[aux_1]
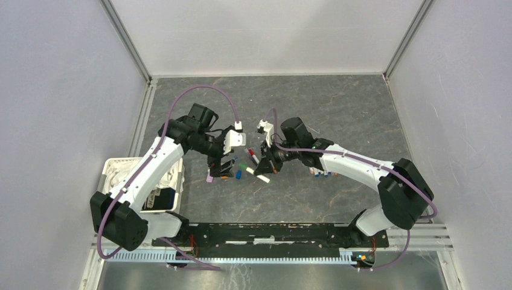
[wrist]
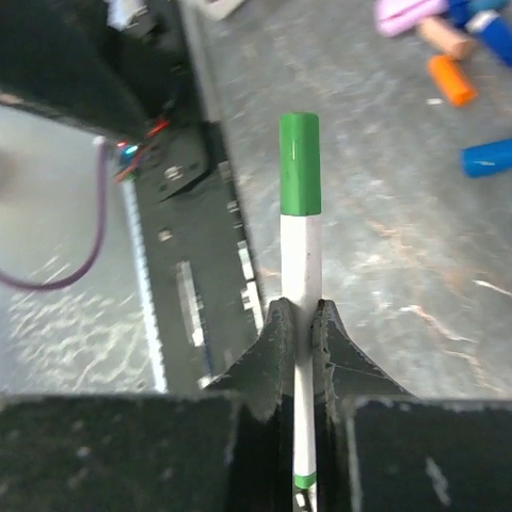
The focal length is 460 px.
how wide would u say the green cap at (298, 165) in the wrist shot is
1.2 cm
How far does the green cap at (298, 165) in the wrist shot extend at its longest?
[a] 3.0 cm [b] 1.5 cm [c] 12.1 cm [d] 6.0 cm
[a]
